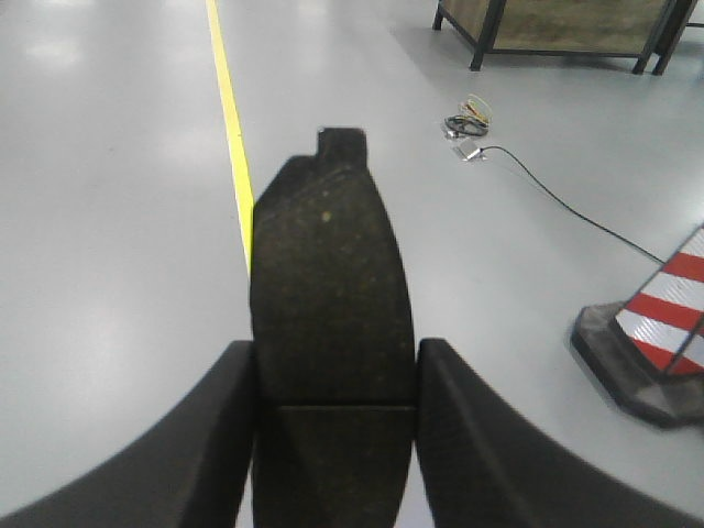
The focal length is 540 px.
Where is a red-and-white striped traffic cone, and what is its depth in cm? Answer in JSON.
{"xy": [660, 331], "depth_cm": 134.9}
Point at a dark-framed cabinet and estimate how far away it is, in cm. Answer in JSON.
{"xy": [549, 23], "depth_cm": 297.1}
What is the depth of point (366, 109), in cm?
252.5
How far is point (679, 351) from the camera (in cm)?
130.6
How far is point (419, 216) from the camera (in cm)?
192.0
